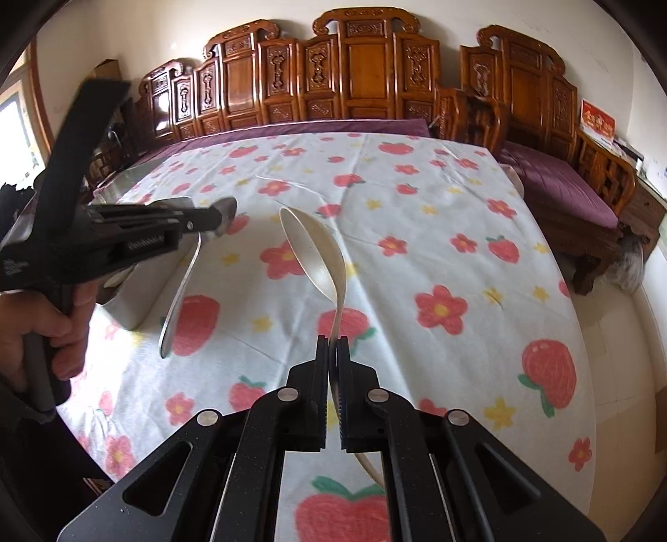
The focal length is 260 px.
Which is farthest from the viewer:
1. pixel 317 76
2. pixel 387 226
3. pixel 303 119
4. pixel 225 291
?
pixel 303 119

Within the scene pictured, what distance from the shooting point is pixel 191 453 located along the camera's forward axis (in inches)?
1.85

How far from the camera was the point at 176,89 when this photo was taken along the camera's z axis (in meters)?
1.092

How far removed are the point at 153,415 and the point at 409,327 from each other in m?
0.260

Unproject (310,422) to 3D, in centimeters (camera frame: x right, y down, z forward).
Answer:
(-0.6, 4.2, 6.8)

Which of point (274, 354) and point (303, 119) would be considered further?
point (303, 119)

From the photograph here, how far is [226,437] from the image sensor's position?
0.201 ft

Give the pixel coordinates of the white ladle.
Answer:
[317, 257]

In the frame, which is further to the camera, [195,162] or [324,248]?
[195,162]

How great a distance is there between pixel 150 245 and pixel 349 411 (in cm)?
12.1

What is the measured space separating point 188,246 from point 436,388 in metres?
0.348

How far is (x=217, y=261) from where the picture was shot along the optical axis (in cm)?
30.4

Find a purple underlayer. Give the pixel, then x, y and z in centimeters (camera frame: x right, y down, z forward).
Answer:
(292, 127), at (-18.4, -71.2, 102.9)

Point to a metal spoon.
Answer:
(184,288)

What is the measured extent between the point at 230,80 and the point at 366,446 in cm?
164.2

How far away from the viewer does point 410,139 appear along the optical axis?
540 millimetres

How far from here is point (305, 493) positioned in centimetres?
13.9

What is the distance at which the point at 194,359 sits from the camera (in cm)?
21.7

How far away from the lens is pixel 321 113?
1.085 meters

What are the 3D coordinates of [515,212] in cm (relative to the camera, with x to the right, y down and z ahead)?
(29.6, -11.1, 32.8)
